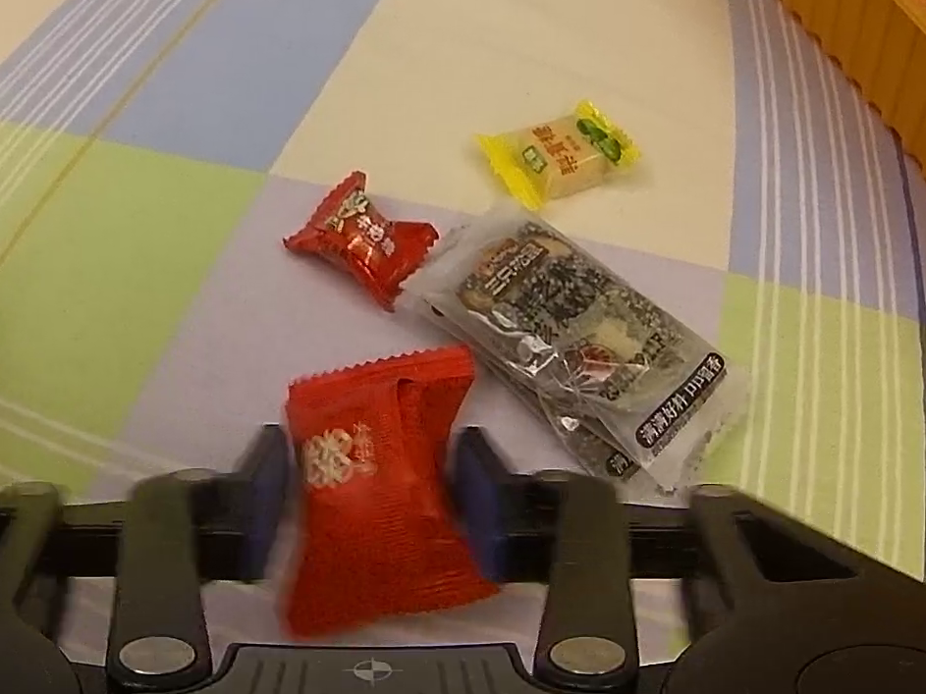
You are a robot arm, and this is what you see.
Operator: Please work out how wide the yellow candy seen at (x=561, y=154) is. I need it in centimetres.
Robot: 2.5
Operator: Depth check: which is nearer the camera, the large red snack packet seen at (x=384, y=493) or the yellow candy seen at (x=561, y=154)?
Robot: large red snack packet
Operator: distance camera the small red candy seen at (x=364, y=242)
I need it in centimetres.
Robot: 20.0
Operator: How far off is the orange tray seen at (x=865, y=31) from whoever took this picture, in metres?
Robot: 0.219
